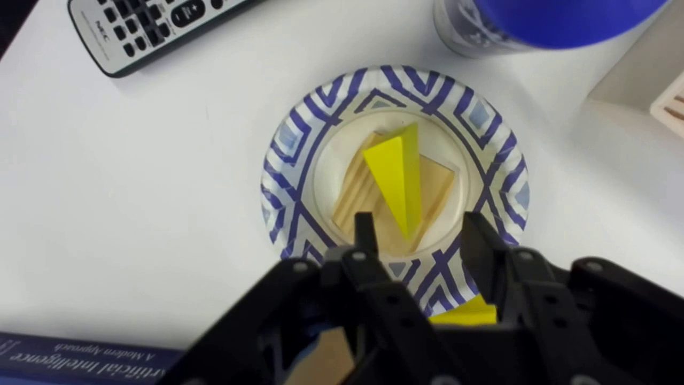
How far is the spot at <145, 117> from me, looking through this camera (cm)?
27

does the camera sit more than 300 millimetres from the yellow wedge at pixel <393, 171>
No

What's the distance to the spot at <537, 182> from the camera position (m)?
0.24

